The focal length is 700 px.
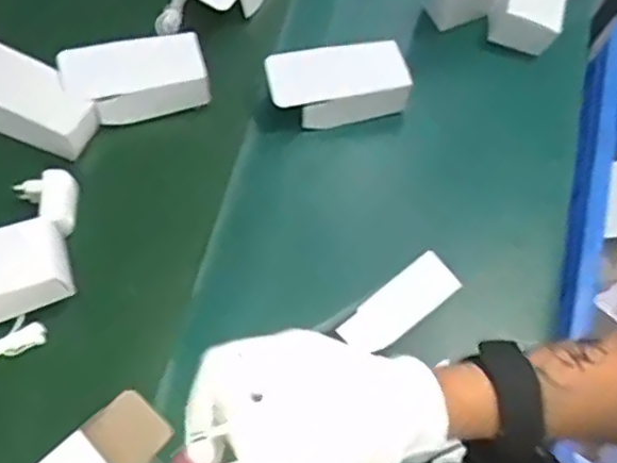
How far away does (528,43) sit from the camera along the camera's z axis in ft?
2.658

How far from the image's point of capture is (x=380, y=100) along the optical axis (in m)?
0.752

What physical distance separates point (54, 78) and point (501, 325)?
1.824 ft

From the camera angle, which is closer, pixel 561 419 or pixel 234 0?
pixel 561 419

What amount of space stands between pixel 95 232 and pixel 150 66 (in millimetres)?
187

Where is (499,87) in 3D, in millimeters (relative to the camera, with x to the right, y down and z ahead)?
(215, -162, 814)

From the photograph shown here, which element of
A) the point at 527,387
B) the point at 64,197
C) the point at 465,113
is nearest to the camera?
the point at 527,387

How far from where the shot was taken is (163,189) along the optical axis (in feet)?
2.473

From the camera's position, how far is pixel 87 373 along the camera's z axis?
2.494 feet

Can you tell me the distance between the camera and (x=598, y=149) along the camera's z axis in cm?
75.6

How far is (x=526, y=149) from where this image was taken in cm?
80.5

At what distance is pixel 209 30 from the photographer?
0.759 m

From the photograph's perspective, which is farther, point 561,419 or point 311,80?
point 311,80

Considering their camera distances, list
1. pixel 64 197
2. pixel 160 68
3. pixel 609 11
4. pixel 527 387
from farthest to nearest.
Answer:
1. pixel 609 11
2. pixel 160 68
3. pixel 64 197
4. pixel 527 387

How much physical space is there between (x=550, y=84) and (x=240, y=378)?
61.7 centimetres

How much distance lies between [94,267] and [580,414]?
21.30 inches

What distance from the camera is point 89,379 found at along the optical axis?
0.761 metres

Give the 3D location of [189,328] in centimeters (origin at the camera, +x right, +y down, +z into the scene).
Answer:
(-13.4, 11.0, 78.0)

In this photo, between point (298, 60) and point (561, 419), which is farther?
point (298, 60)

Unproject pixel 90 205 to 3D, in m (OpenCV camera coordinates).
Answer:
(-0.235, -0.028, 0.741)

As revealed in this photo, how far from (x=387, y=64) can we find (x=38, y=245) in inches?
15.67

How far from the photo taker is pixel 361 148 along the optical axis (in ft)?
2.609

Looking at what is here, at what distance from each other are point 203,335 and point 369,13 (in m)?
0.431
